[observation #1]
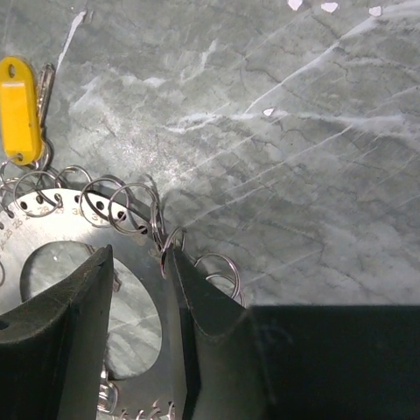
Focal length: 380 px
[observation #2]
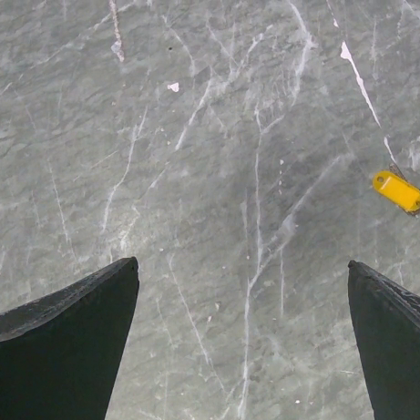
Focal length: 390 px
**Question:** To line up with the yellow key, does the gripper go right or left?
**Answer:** Right

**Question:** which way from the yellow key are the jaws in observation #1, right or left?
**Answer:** Right

